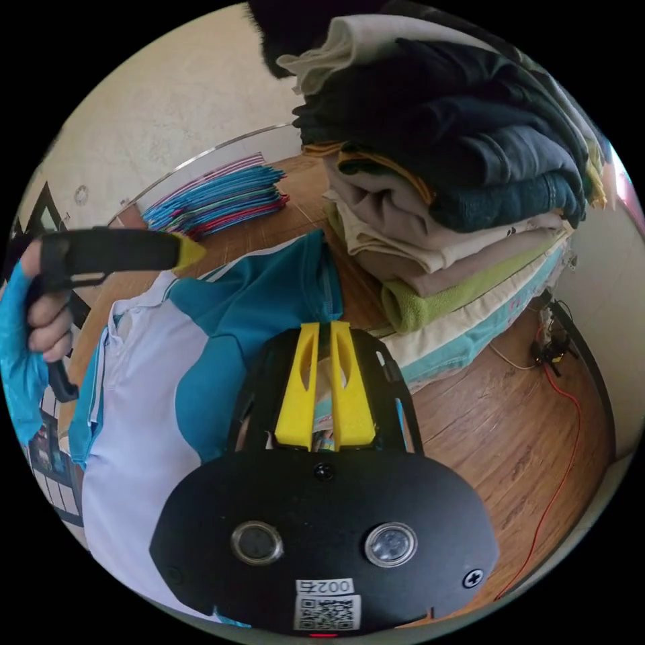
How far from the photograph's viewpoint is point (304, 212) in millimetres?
441

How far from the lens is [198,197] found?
374mm

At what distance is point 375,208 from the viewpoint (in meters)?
0.204

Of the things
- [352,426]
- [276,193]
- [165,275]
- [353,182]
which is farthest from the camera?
[276,193]

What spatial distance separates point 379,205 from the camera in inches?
7.98

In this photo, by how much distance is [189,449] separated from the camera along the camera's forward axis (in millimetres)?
142

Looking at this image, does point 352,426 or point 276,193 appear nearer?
point 352,426

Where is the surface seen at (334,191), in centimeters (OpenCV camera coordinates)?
(1.8, -25.4, 30.5)

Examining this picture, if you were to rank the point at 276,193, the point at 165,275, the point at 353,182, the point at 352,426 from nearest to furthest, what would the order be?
1. the point at 352,426
2. the point at 353,182
3. the point at 165,275
4. the point at 276,193

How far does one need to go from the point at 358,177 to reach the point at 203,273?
1.165 ft

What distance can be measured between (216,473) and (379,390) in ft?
0.224

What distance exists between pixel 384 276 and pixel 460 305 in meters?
0.118

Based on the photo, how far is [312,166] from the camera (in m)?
0.912

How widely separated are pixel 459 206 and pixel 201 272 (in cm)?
44.7

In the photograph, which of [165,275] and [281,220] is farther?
[281,220]

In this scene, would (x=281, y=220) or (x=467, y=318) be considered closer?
(x=467, y=318)

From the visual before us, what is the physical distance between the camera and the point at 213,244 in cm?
43.6

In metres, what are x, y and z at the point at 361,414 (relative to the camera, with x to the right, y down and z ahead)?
(0.014, 0.034, 0.066)

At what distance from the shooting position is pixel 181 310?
242 mm

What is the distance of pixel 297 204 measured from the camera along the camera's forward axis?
1.611ft

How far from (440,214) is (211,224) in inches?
24.06

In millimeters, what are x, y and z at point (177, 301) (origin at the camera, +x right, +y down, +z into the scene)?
(-235, -39, 244)

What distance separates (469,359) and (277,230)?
46.6 cm
